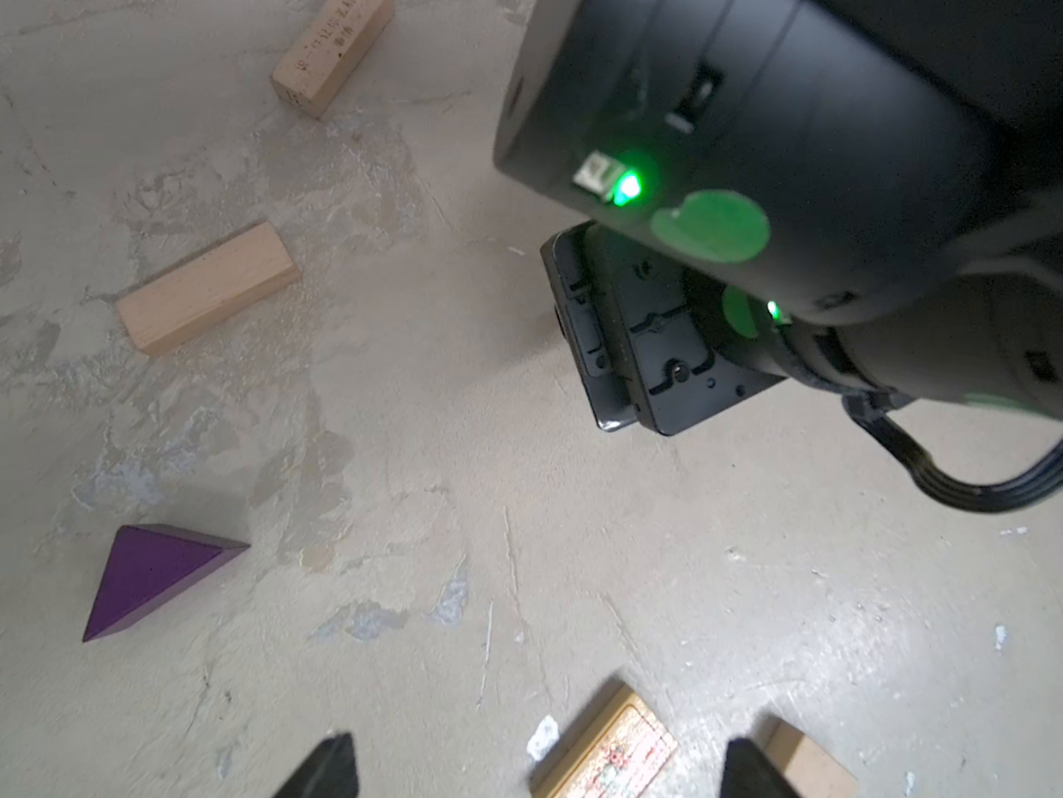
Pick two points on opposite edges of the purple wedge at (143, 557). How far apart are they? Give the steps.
Actual span ~ 3.2 cm
Endpoints: (123, 526), (170, 599)
Span in pixels = sqrt((170 - 123)**2 + (599 - 526)**2) = 87 px
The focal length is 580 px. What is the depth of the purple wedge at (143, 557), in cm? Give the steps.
Distance from the camera = focal length * actual span / span in pixels = 580 * 3.2 / 87 = 21.3 cm
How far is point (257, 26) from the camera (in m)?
0.309
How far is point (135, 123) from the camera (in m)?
0.291
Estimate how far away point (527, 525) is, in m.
0.270
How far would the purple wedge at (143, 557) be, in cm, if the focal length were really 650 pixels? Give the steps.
Distance from the camera = focal length * actual span / span in pixels = 650 * 3.2 / 87 = 23.9 cm
